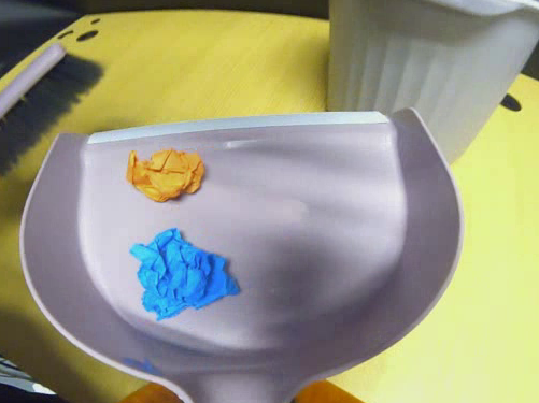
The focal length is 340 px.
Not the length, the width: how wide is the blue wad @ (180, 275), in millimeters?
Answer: 41 millimeters.
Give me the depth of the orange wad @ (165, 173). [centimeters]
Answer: 17.3 centimeters.
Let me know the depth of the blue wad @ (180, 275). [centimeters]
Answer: 15.6 centimeters.
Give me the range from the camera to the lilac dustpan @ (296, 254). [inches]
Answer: 6.2 inches.
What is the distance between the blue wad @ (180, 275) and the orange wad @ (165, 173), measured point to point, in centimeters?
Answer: 6.0 centimeters.
